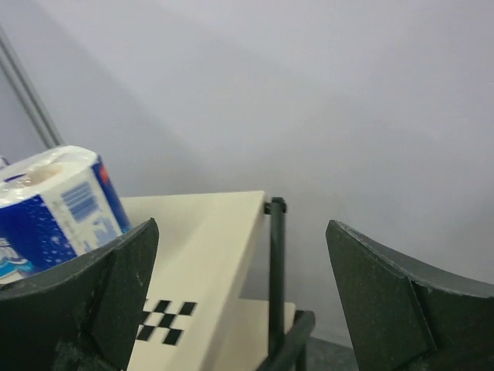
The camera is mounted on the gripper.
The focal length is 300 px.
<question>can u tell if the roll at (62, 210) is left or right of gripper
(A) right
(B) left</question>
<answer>B</answer>
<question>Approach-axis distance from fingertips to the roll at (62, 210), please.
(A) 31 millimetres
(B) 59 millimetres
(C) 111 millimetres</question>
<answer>B</answer>
